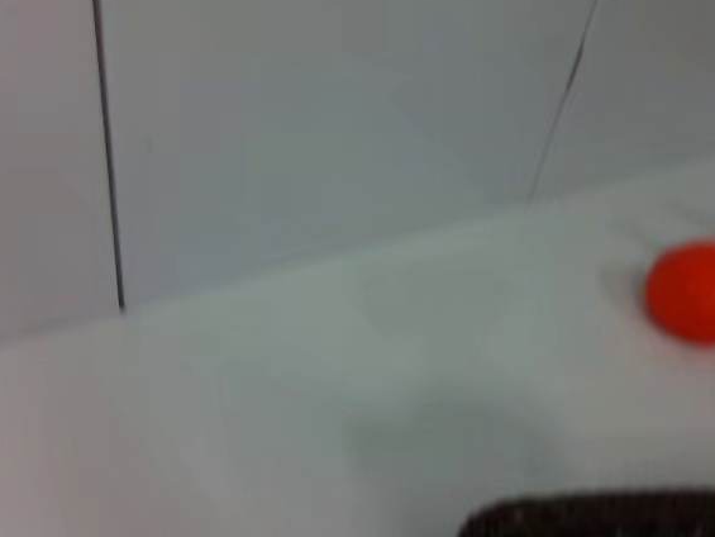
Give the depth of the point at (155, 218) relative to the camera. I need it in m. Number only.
0.492

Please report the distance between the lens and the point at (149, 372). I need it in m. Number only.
0.518

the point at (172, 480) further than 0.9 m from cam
No.

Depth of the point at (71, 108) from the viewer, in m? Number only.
0.412

